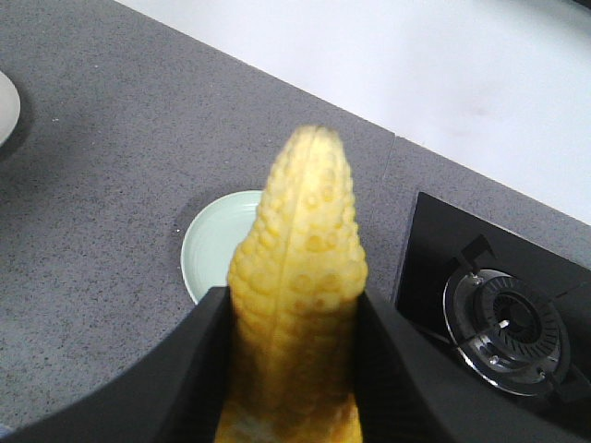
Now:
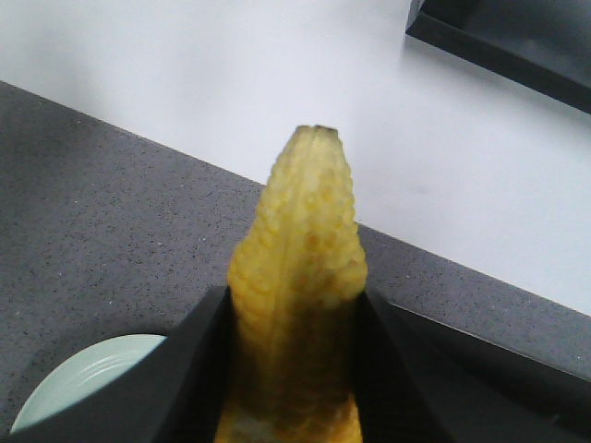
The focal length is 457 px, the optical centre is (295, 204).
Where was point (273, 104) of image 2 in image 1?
[368, 35]
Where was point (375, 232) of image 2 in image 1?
[436, 153]
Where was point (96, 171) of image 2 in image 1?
[222, 86]
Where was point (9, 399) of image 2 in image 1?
[177, 223]
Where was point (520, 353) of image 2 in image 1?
[553, 253]
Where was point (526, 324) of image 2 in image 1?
[559, 234]
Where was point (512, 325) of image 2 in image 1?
[547, 233]
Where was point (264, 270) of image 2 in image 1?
moved
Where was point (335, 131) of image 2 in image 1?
moved
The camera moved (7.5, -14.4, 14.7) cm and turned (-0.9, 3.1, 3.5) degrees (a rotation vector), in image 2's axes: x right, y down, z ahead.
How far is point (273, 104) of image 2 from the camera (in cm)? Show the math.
In image 1: (368, 35)
Lens distortion: small
With the camera's turn undone = (368, 35) rotated by (0.9, -3.1, -3.5) degrees = (333, 25)
Shift in y = 25 - 104 = -79 px
Pixels from centre = 25 - 204 = -179 px
Depth = (focal length * move down - pixels from centre * move ahead) / shift = (457 * (-14.4) - (-179) * 14.7) / (-79) = (-6580.8 - (-2631.3)) / (-79) = -3949.5 / (-79) = 50.0 cm
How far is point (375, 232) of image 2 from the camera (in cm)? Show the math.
In image 1: (436, 153)
Lens distortion: small
With the camera's turn undone = (436, 153) rotated by (0.9, -3.1, -3.5) degrees = (406, 139)
Shift in y = 139 - 232 = -93 px
Pixels from centre = 139 - 204 = -65 px
Depth = (focal length * move down - pixels from centre * move ahead) / shift = (457 * (-14.4) - (-65) * 14.7) / (-93) = (-6580.8 - (-955.5)) / (-93) = -5625.3 / (-93) = 60.5 cm
